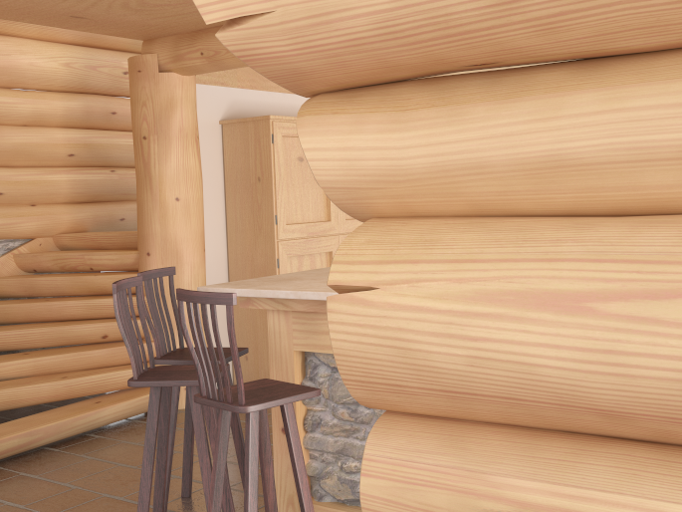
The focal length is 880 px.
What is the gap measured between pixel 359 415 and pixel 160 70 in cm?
410

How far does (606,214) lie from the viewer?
181cm

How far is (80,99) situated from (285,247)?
2416 mm

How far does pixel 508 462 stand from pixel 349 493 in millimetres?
2508

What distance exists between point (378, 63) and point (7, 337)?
5.66 meters

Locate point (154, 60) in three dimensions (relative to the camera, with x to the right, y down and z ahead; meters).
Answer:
(-1.51, -1.59, 7.11)

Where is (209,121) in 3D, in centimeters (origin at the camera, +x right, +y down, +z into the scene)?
(-117, -120, 779)

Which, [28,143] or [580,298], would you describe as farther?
[28,143]

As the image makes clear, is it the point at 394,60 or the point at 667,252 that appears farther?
the point at 394,60

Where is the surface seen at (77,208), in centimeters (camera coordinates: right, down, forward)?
(-242, -44, 811)

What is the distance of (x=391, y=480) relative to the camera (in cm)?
198

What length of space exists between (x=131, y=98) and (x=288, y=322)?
368 centimetres

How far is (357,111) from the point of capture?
2084 mm

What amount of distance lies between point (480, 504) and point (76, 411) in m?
5.19

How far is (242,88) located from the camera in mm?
8122

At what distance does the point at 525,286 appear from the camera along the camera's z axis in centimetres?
173

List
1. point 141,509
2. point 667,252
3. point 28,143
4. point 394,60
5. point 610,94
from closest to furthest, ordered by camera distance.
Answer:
1. point 667,252
2. point 610,94
3. point 394,60
4. point 141,509
5. point 28,143

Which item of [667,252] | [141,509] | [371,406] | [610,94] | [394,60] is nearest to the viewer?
[667,252]

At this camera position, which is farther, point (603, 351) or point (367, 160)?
point (367, 160)

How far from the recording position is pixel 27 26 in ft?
25.0

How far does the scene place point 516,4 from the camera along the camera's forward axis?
5.59 ft

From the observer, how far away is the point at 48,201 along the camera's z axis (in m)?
7.91

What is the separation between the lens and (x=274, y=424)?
4433 mm
